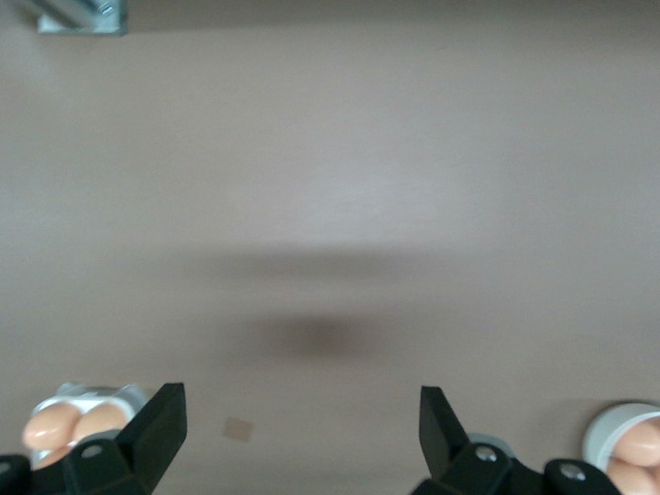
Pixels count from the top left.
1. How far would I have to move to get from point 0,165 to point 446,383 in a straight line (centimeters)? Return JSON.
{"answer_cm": 52.8}
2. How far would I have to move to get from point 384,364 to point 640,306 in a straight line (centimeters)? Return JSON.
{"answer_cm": 27.5}
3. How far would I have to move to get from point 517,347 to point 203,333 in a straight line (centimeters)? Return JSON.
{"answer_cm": 33.2}
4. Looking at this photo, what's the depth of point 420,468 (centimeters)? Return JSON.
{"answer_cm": 42.8}
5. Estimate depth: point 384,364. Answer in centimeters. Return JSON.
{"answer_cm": 42.3}
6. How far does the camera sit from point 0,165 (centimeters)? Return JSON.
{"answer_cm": 42.2}
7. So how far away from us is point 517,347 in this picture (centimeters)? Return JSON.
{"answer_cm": 41.8}
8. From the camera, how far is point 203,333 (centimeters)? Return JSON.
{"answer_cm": 42.5}
